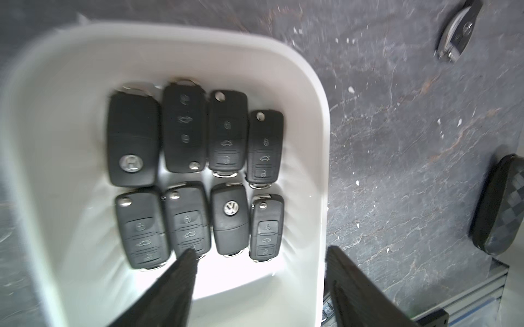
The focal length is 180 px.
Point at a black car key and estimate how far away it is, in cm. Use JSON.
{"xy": [139, 209], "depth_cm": 13.7}
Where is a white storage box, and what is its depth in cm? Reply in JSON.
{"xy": [66, 73], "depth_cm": 8.8}
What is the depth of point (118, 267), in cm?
14.1
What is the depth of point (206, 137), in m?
0.144
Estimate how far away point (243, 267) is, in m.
0.192
